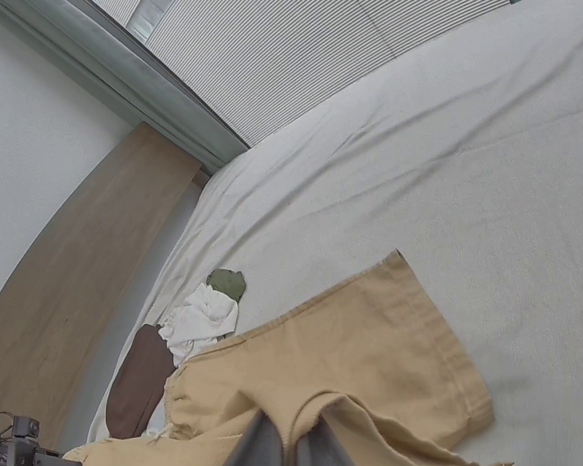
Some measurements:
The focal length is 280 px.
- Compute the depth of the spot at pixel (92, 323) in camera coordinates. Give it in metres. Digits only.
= 0.836
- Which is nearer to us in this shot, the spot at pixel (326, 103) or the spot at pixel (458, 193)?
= spot at pixel (458, 193)
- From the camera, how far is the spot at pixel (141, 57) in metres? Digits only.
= 1.078
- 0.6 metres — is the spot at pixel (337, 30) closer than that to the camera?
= Nope.
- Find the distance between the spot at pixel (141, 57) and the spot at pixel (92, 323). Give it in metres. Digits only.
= 1.161
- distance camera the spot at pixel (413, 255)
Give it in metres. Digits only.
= 0.349
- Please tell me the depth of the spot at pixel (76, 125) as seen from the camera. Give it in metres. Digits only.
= 1.082
